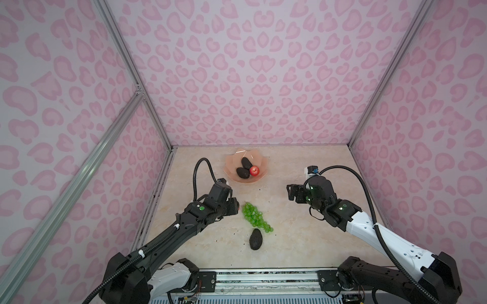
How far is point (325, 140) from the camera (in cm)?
124.4
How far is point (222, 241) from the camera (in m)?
0.854
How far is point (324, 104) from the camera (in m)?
1.050
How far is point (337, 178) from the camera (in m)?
1.068
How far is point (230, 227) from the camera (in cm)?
89.6
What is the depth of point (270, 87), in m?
0.979
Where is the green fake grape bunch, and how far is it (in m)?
(249, 211), 0.907 m
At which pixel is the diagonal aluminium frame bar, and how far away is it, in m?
(137, 95), 0.908 m
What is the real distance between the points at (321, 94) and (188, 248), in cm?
99.8
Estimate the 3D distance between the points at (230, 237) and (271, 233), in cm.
18.6
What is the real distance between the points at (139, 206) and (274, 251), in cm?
70.0
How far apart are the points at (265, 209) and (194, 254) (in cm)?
37.9
